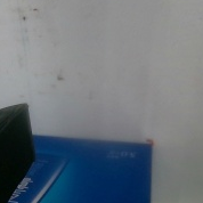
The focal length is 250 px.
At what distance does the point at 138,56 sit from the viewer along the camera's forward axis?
0.900 feet

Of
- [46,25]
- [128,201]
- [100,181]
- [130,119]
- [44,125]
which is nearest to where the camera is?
[128,201]

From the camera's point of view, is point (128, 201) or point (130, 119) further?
point (130, 119)

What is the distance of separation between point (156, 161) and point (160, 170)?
0.049 ft

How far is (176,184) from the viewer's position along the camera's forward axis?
0.325 m

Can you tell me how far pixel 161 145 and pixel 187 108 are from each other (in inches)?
2.32

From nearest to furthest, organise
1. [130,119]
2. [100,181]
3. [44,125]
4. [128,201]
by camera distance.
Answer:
1. [128,201]
2. [100,181]
3. [130,119]
4. [44,125]

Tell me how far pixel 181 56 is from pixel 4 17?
20.2cm

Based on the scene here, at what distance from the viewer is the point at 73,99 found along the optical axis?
30.9cm

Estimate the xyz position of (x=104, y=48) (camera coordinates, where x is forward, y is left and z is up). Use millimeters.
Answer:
(279, -4, 59)

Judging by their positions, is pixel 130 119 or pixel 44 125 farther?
pixel 44 125

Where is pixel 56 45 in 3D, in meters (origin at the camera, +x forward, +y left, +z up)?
(0.288, 0.050, 0.064)

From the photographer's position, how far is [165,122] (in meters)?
0.296

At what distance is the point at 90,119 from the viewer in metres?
0.314

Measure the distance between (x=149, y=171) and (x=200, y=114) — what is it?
0.091 metres

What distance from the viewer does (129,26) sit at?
0.265m

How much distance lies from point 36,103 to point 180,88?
179 millimetres

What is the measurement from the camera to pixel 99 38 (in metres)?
0.276

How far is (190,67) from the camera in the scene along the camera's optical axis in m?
0.267

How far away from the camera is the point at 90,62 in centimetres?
28.7

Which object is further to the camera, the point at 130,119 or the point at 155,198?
the point at 155,198

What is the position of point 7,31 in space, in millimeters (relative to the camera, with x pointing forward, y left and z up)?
(294, 105, 79)

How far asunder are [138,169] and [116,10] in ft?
0.560
